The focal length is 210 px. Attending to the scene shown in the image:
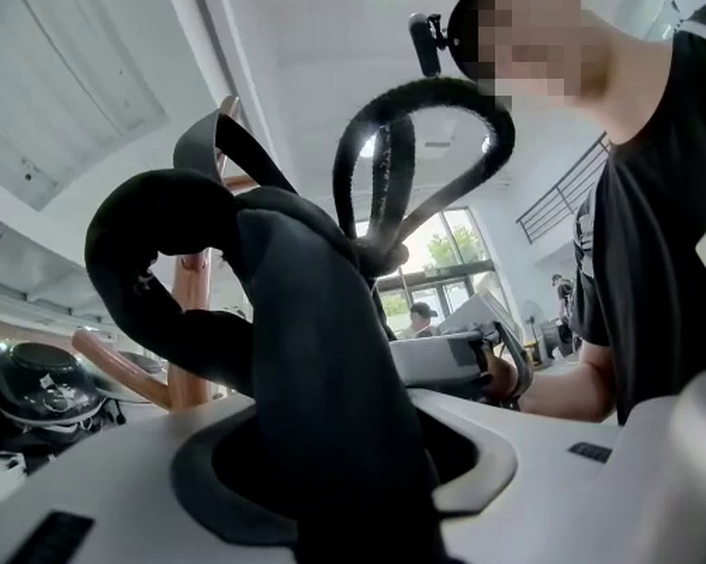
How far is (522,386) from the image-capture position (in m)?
0.151

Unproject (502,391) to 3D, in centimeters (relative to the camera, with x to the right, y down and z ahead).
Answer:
(13.8, 10.1, 16.0)

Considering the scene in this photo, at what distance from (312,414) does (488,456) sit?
0.069m

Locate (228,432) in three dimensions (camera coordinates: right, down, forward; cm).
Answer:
(-5.1, 6.2, 6.8)

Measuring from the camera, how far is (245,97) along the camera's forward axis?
0.938m

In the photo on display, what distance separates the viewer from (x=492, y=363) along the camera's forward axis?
0.556 ft

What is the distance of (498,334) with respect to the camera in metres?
0.175

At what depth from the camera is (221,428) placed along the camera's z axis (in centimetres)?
7.0

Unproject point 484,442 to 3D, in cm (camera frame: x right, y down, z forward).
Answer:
(5.2, 6.3, 6.4)

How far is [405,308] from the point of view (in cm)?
478.9

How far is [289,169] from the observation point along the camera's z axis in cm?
392.0

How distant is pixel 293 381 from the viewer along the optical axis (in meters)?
0.079

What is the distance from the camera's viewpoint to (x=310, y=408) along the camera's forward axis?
0.245 ft

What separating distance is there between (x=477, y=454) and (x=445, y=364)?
72 millimetres
